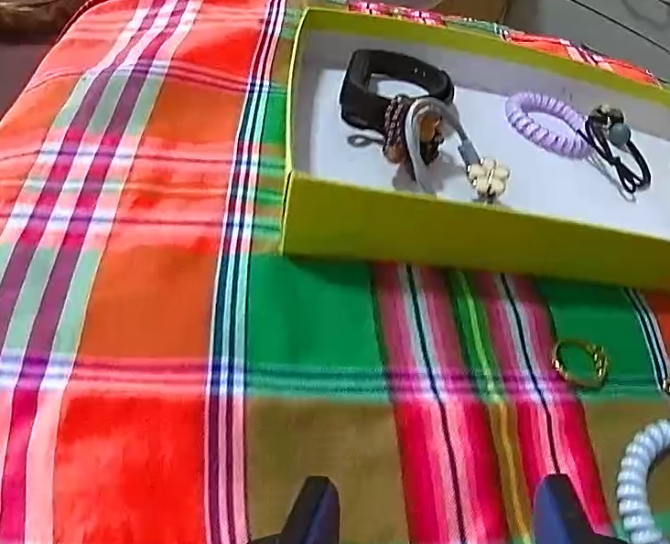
Find the distance between the plaid cloth near [351, 412] and the camera. [millimeters]
=> 155 millimeters
Okay, pixel [63, 55] versus pixel [292, 262]: which one's closer to the camera?
=> Pixel [292, 262]
Find the distance between the plaid cloth near [351, 412] and pixel [292, 262]. [millimeters]
=> 60 millimeters
Could you estimate how far pixel [0, 499] is from the camera, in millimeters?
=> 120 millimeters
What's the camera's distance to pixel [326, 29], in millimeters?
=> 275 millimeters
What's the length of the vector from pixel [347, 417] to pixel [657, 469], in millimeters?
=> 105 millimeters
Guess how far pixel [156, 218] is from the lens. [millimeters]
=> 195 millimeters
What's the z-distance of pixel [347, 417] from the camera, in millimeters?
=> 153 millimeters
